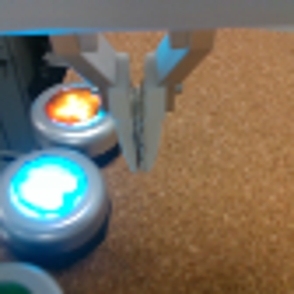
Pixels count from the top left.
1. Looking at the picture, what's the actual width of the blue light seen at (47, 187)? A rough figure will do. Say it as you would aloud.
Four centimetres
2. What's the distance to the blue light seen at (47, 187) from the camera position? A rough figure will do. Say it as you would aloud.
Twenty-two centimetres
